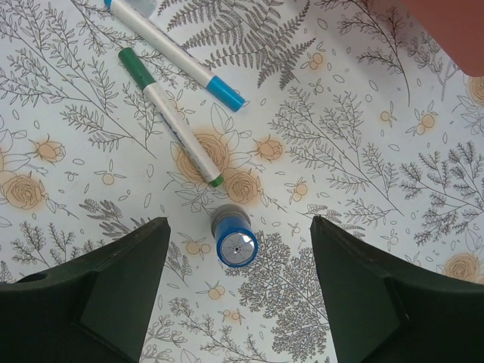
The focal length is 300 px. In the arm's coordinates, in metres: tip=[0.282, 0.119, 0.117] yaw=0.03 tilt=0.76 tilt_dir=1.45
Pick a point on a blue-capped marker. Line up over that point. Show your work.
Blue-capped marker: pixel (133, 17)
Where the gripper would land: (223, 192)
Gap right in the picture ≈ -0.066 m
Gap up in the picture ≈ 0.130 m
Picture right, in the arm's axes = (cos(yaw), sin(yaw)) = (cos(0.03), sin(0.03)) = (1.000, 0.030)
Picture up, in the arm's axes = (-sin(yaw), cos(yaw)) = (-0.030, 1.000)
Move = gap right · picture right + gap up · picture up = -0.066 · (1.000, 0.030) + 0.130 · (-0.030, 1.000) = (-0.070, 0.128) m
Target = tip + move = (0.282, 0.119) + (-0.070, 0.128) = (0.212, 0.247) m
Length of the move = √((-0.070)² + 0.128²) = 0.146 m
Lined up already (within 0.02 m)? 0.146 ≥ 0.02, so no
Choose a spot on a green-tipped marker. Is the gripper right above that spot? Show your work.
Green-tipped marker: pixel (152, 90)
Where the gripper would land: (223, 192)
Gap right in the picture ≈ -0.054 m
Gap up in the picture ≈ 0.080 m
Picture right, in the arm's axes = (cos(yaw), sin(yaw)) = (cos(0.03), sin(0.03)) = (1.000, 0.030)
Picture up, in the arm's axes = (-sin(yaw), cos(yaw)) = (-0.030, 1.000)
Move = gap right · picture right + gap up · picture up = -0.054 · (1.000, 0.030) + 0.080 · (-0.030, 1.000) = (-0.056, 0.078) m
Target = tip + move = (0.282, 0.119) + (-0.056, 0.078) = (0.226, 0.197) m
Length of the move = √((-0.056)² + 0.078²) = 0.096 m
Lined up (within 0.02 m)? 0.096 ≥ 0.02, so no
